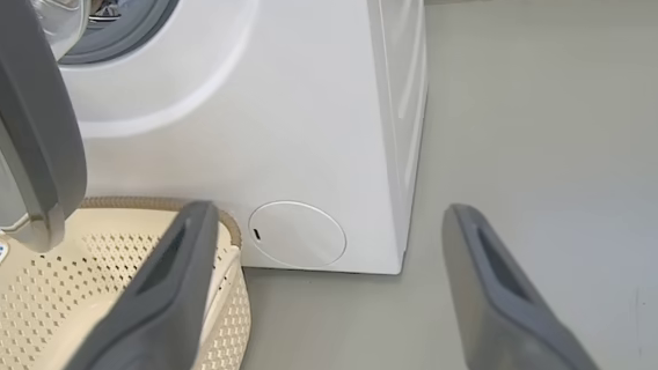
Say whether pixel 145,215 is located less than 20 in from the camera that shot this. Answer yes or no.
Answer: no
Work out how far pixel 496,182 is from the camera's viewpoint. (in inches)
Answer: 29.1 in
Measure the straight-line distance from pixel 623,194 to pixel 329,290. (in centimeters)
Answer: 36.6 cm
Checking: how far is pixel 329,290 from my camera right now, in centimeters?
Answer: 64.2 cm
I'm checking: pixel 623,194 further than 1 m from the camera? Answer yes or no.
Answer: no
